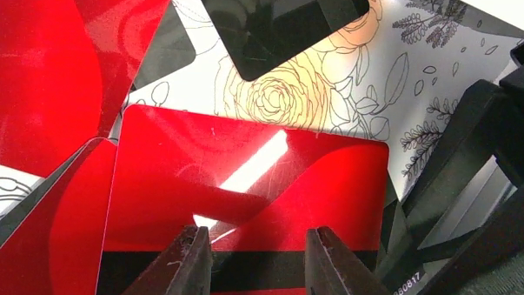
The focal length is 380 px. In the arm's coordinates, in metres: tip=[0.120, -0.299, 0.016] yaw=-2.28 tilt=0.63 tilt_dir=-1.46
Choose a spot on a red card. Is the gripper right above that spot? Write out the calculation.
Red card: at (247, 164)
Going straight down, the gripper lands at: (243, 236)
Offset right in the image ≈ 0.002 m
Offset up in the image ≈ 0.020 m
Image right, in the arm's axes = (cos(yaw), sin(yaw)) = (cos(-2.28), sin(-2.28)) = (-0.651, -0.759)
Image up, in the arm's axes = (-sin(yaw), cos(yaw)) = (0.759, -0.651)
Move = offset right × image right + offset up × image up = 0.002 × (-0.651, -0.759) + 0.020 × (0.759, -0.651) = (0.014, -0.015) m
Target = tip + move = (0.120, -0.299) + (0.014, -0.015) = (0.134, -0.314) m
Distance to move = √(0.014² + (-0.015)²) = 0.021 m
Lined up (within 0.02 m)? 0.021 ≥ 0.02, so no
